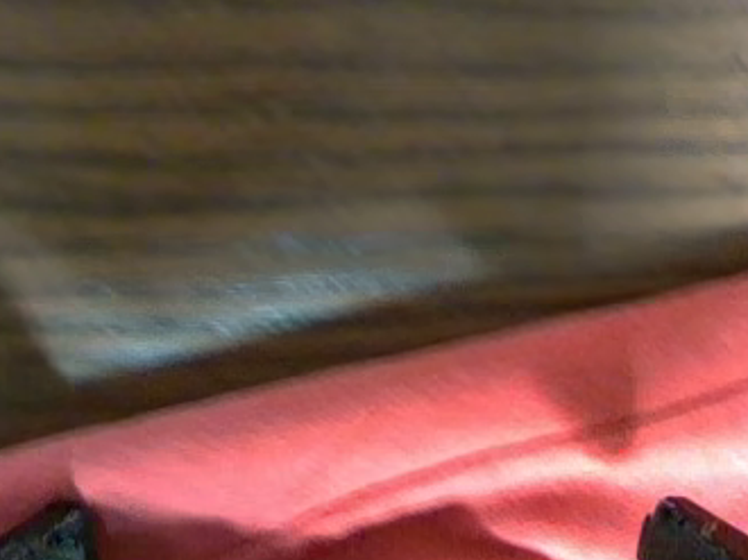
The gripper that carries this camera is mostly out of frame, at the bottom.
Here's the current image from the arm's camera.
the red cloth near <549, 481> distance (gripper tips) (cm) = 3.3
